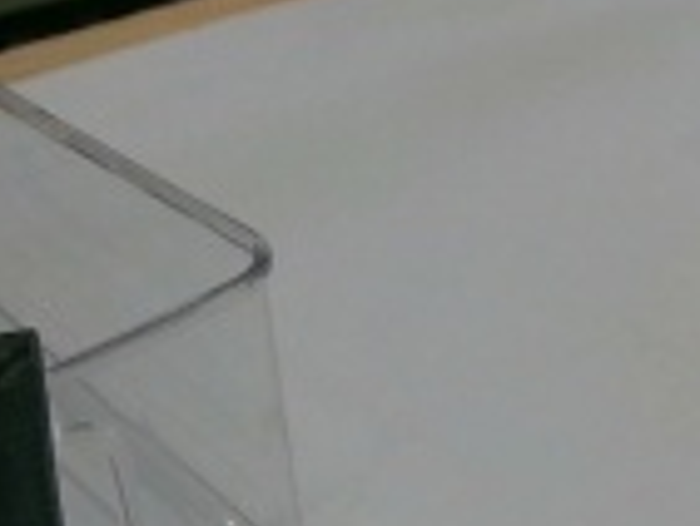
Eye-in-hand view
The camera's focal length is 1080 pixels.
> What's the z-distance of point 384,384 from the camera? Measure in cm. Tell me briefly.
Around 26.7 cm.
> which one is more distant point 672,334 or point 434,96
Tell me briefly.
Point 434,96, I'd say.
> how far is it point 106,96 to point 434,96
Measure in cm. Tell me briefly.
Close to 12.9 cm.
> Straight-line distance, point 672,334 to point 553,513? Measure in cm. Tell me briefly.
~7.4 cm
